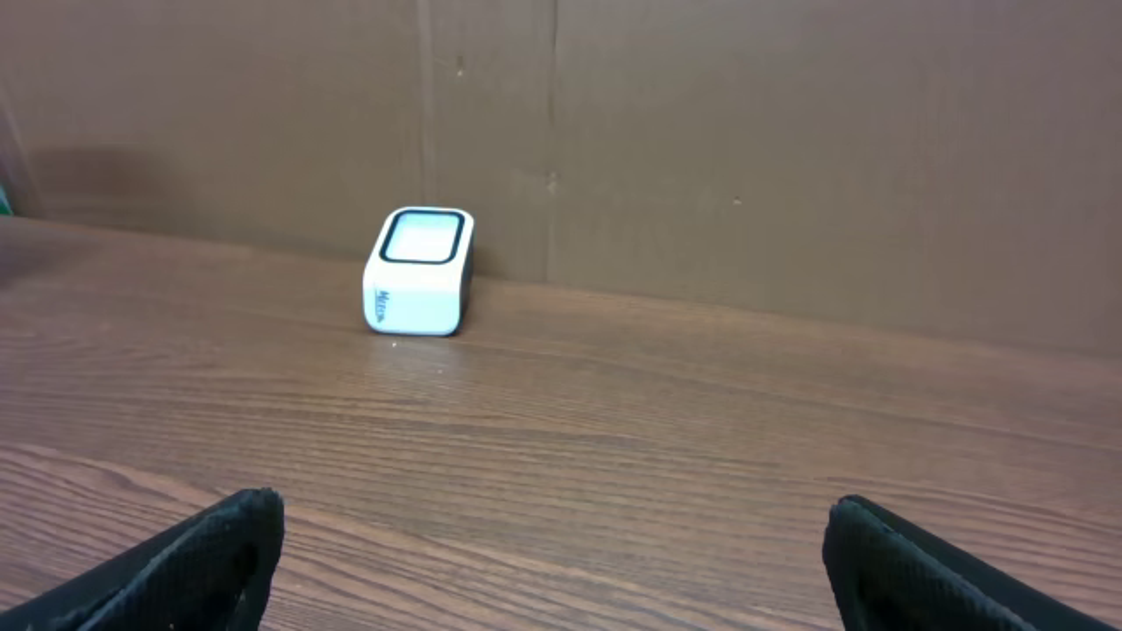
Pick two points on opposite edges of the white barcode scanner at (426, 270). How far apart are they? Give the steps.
Real span: about 9.6 cm
Edges: (365, 267), (470, 273)
Span in pixels = sqrt((470 - 365)^2 + (273 - 267)^2) = 105 px
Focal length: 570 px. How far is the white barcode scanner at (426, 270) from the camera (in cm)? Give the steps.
Distance = focal length * real span / span in pixels = 570 * 9.6 / 105 = 52.1 cm
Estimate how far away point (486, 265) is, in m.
0.677
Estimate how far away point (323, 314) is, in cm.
57.1
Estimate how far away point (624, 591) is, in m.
0.294
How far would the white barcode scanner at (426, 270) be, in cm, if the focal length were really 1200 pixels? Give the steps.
Distance = focal length * real span / span in pixels = 1200 * 9.6 / 105 = 109.7 cm
